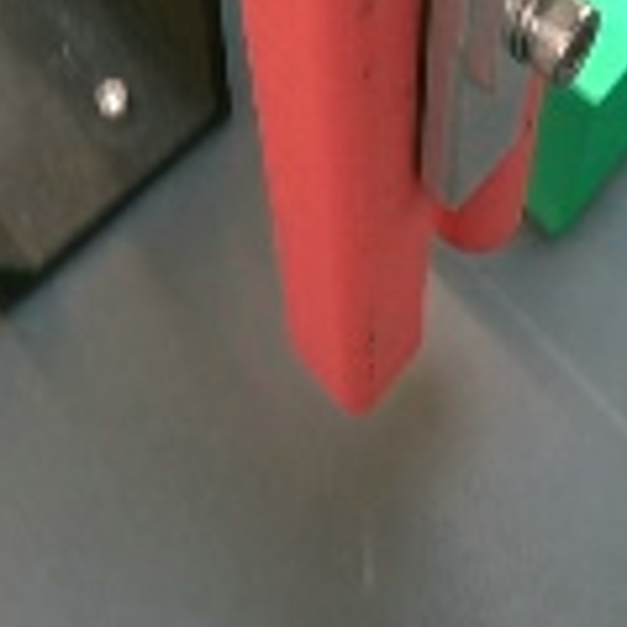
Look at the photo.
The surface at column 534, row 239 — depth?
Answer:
Roughly 0.262 m.
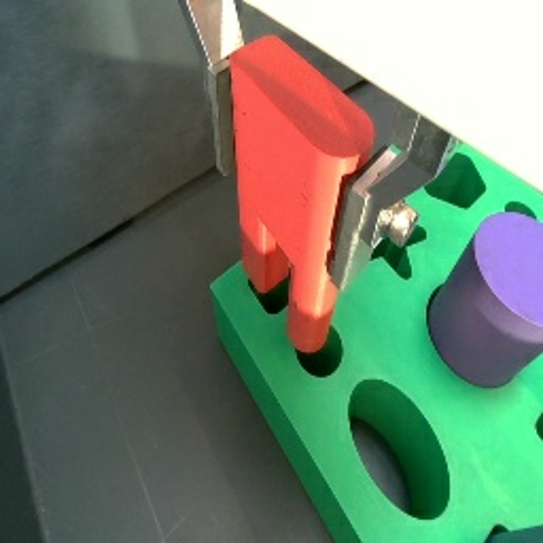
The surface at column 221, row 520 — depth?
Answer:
Roughly 0.191 m.
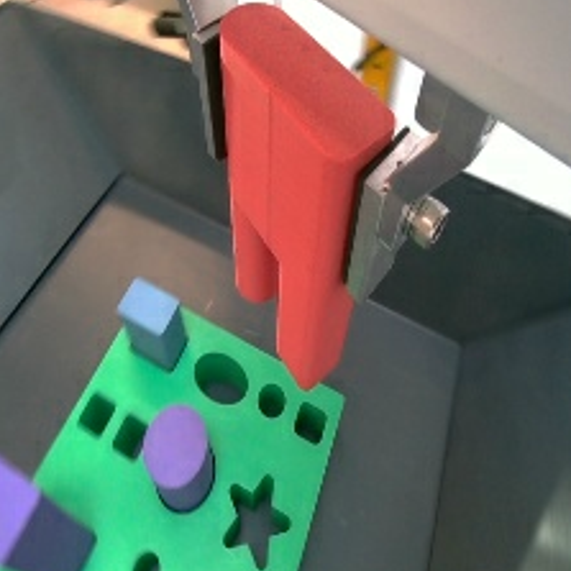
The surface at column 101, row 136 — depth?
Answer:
Roughly 0.555 m.
